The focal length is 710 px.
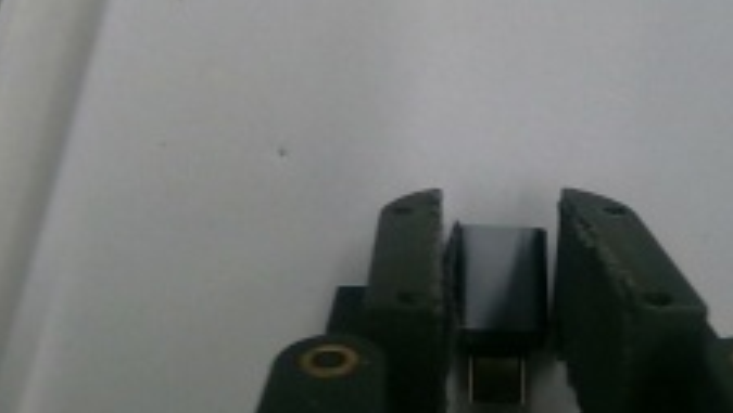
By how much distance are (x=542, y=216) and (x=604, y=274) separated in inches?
1.60

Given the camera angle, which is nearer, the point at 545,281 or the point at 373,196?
the point at 545,281

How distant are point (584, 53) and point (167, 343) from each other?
0.09 m

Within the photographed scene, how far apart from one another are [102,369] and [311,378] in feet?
0.20

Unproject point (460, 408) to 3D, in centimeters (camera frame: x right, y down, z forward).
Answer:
(1.5, 3.1, 10.9)

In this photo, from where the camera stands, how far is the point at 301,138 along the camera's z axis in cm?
12.4

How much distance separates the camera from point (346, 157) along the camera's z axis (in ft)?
0.40

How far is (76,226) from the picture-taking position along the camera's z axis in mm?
123

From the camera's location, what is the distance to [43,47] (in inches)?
5.23

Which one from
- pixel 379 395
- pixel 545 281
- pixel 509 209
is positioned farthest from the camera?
pixel 509 209

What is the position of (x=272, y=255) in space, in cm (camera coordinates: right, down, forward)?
(-1.5, 0.8, 11.9)

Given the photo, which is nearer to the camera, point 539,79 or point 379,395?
point 379,395

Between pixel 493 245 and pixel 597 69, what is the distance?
0.153 ft

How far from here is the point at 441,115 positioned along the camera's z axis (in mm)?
122

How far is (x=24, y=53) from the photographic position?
133 mm

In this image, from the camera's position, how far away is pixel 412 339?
0.07 m

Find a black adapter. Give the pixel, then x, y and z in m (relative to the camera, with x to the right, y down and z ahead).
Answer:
(493, 281), at (0.017, 0.010, 0.093)

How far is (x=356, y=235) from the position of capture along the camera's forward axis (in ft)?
0.39
